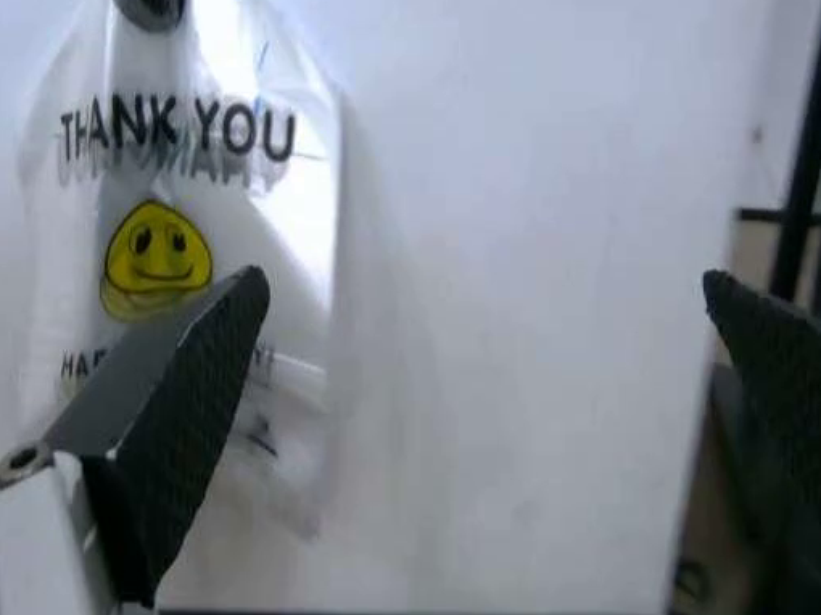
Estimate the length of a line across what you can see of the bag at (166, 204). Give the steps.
Real span ≈ 26.7 cm
Opposite edges: (26, 198), (336, 212)
Span in pixels = √((336 − 26)² + (212 − 198)²) = 310 px
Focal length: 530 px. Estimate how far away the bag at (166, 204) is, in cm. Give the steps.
Distance = focal length × real span ÷ span in pixels = 530 × 26.7 ÷ 310 = 45.6 cm
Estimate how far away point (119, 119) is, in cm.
39.7
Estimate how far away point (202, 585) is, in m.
0.55
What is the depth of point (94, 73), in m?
0.40
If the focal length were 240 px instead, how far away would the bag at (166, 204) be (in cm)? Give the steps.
Distance = focal length × real span ÷ span in pixels = 240 × 26.7 ÷ 310 = 20.7 cm
